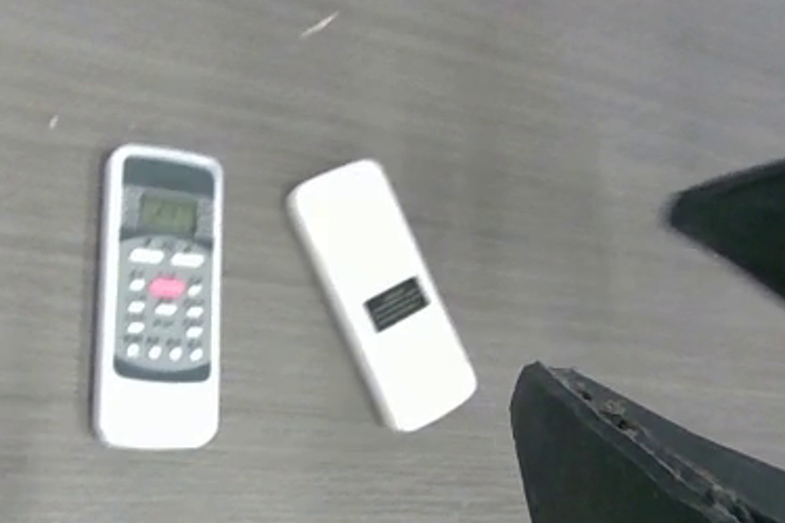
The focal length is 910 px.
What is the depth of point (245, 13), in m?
0.47
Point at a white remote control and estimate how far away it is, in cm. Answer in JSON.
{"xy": [158, 369], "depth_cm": 39.3}
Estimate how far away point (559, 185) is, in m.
0.54
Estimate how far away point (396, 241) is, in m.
0.46
